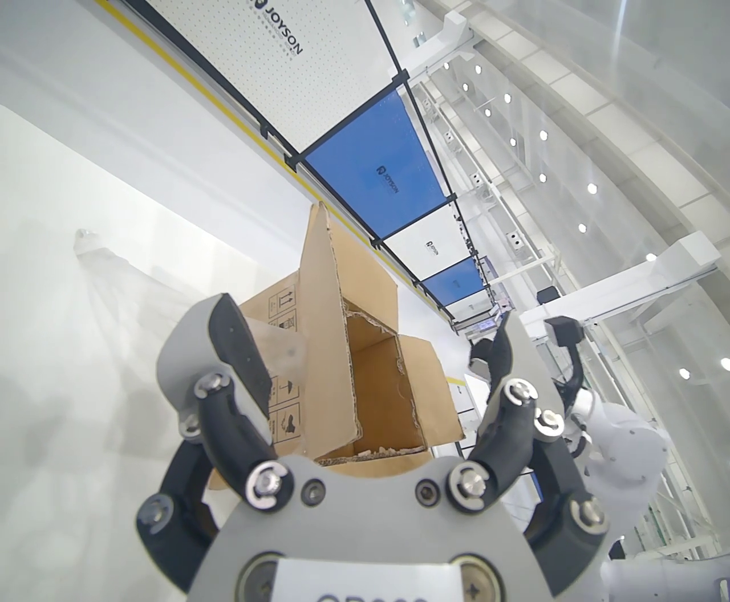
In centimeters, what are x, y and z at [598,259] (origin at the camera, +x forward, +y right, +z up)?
(560.3, 480.5, 87.8)

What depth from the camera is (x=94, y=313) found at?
27.9 centimetres

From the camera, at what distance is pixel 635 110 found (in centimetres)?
405.6

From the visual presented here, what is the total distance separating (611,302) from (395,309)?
18.576 feet

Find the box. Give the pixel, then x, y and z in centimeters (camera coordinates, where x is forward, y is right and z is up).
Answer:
[283, 310], at (32.6, -10.7, -1.1)

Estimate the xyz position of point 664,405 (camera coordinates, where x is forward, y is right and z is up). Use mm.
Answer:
(4847, 5721, -2048)

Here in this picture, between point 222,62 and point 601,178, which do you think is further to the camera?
point 601,178

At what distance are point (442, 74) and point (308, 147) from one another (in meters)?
7.15

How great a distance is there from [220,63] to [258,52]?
0.815 ft

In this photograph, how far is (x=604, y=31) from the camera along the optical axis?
3847 mm

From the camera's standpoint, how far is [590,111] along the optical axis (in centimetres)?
454.0

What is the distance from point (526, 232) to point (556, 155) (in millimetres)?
1717

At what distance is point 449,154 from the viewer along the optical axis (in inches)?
270.16

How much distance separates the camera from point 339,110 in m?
2.05

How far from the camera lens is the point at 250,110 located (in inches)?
75.64

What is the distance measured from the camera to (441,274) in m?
4.33

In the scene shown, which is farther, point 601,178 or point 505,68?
point 505,68
